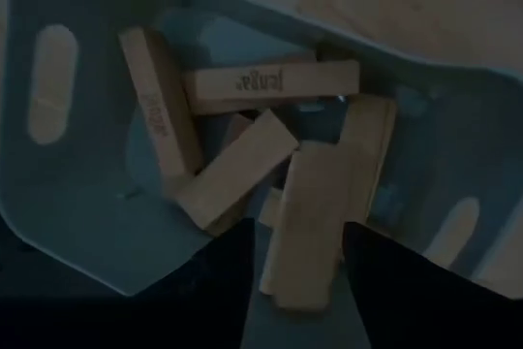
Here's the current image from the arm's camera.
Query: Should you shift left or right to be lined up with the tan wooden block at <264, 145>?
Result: left
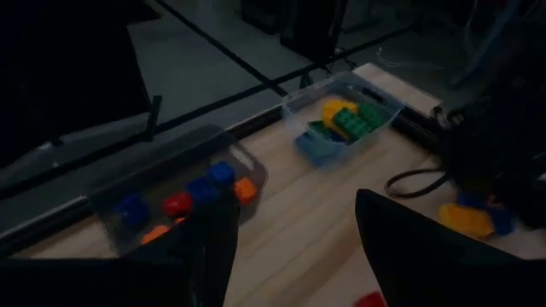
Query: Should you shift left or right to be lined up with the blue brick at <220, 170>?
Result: left
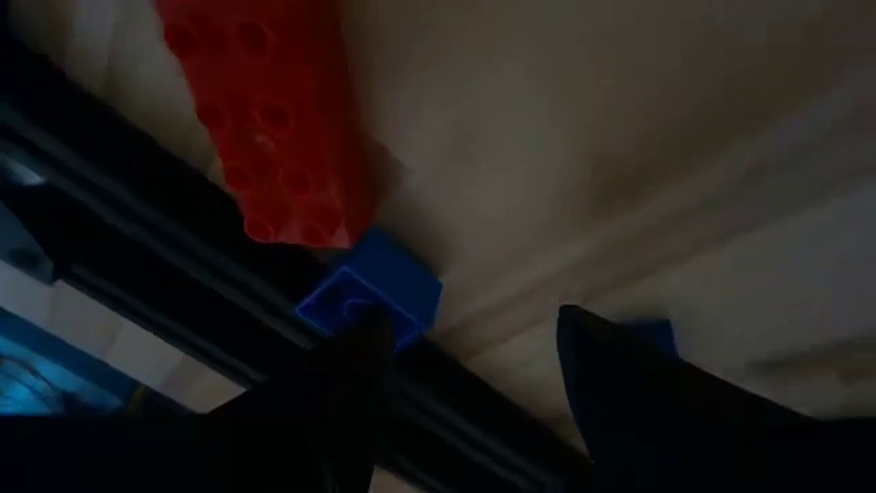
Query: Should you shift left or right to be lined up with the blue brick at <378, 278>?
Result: left
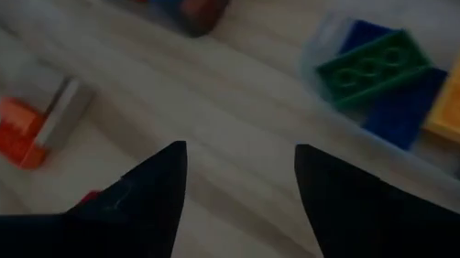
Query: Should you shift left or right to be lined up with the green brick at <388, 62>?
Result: right
